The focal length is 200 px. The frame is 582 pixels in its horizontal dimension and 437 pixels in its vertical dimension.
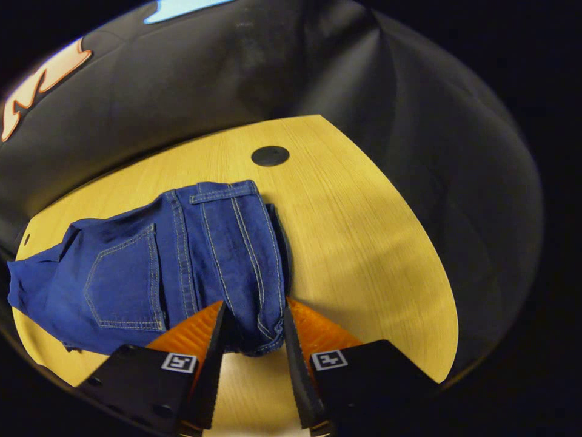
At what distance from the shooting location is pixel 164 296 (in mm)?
118

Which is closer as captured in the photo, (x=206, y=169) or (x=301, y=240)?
(x=301, y=240)

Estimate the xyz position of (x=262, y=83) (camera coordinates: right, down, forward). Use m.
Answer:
(-0.035, -0.269, 0.263)

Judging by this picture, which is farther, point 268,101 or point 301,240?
point 268,101

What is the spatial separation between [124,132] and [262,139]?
26.8 cm

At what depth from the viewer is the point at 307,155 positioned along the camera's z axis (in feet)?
0.83

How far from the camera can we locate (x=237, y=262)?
133 millimetres

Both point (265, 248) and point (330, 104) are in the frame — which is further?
point (330, 104)

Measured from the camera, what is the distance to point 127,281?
4.75 inches

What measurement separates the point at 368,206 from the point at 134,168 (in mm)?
382

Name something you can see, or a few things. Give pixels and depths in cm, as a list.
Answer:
- desk (370, 230): 17.5 cm
- jeans (157, 267): 13.2 cm

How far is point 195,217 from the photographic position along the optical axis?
0.502 ft

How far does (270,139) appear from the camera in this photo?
0.28 metres

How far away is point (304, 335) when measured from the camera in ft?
0.28

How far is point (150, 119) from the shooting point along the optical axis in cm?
23.8

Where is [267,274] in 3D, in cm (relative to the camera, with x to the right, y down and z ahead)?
(-1.6, 4.5, 13.3)

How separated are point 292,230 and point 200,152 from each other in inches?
8.61

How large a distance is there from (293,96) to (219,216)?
309mm
